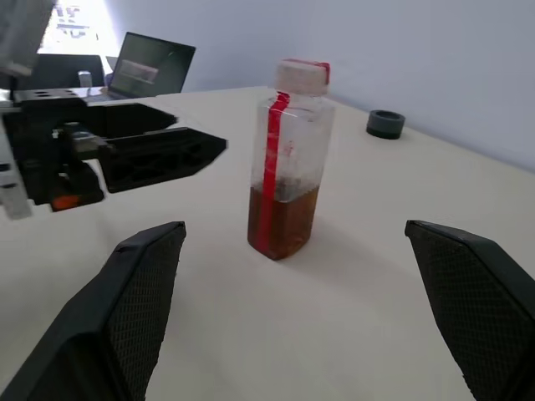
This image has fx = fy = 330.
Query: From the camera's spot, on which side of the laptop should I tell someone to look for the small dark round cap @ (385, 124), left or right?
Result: right
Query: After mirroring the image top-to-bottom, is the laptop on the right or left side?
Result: left
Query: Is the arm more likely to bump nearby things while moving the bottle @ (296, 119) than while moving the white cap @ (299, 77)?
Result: yes
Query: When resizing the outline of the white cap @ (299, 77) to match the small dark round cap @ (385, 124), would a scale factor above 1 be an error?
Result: no
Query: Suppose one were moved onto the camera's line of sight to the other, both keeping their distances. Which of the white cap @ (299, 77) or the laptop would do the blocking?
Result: the white cap
